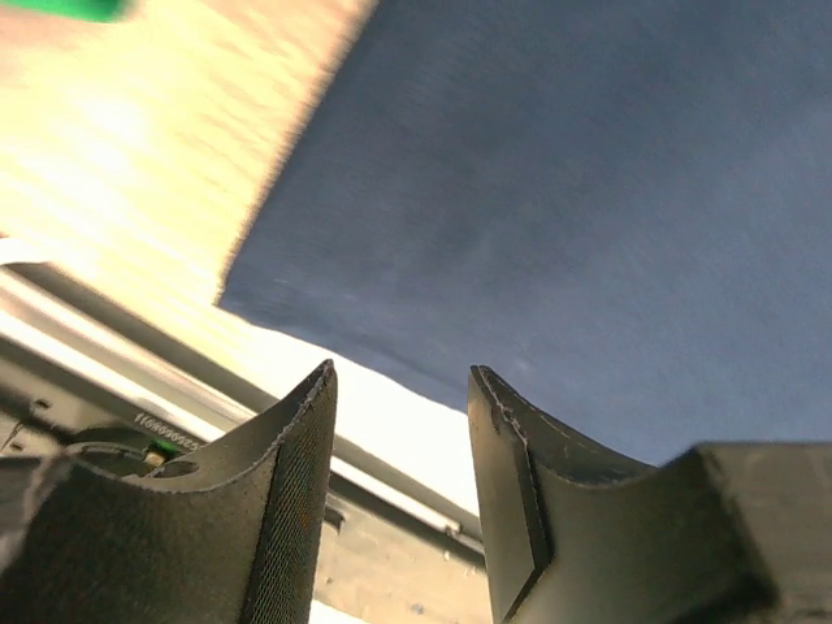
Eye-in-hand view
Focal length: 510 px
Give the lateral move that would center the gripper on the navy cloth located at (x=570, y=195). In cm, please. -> 5.1 cm right or so.
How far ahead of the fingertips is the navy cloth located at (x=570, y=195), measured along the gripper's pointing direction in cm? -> 4.6 cm ahead.
